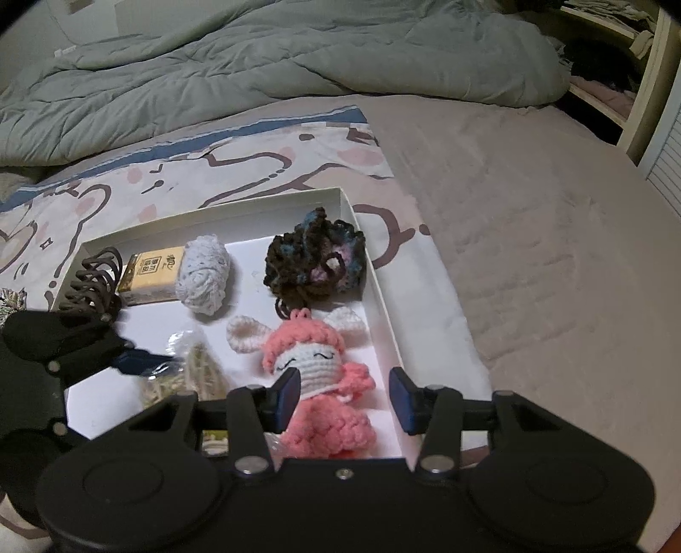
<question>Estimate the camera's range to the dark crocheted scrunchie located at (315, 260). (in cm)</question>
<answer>25.3cm</answer>
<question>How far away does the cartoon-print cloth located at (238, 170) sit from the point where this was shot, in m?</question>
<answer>0.409m</answer>
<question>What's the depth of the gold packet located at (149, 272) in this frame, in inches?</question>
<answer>10.5in</answer>
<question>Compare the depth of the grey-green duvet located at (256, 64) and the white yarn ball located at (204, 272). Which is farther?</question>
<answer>The grey-green duvet</answer>
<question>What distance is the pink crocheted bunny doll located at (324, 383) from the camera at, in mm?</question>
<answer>195mm</answer>
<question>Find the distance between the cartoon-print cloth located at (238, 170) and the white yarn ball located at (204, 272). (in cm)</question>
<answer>22.6cm</answer>
